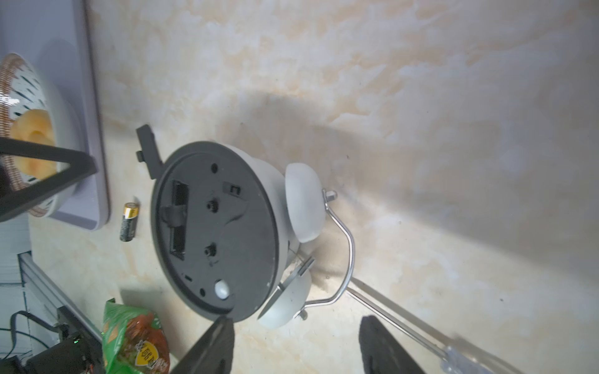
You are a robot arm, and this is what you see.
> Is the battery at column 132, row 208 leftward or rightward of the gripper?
left
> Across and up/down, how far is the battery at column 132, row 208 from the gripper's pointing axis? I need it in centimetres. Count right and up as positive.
(-21.3, -4.2)
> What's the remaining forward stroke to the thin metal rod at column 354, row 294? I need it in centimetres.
4.9
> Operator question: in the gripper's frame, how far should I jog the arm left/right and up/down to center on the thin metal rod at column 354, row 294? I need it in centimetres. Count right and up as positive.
(3.8, -4.4)
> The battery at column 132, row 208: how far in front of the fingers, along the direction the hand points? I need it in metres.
0.166
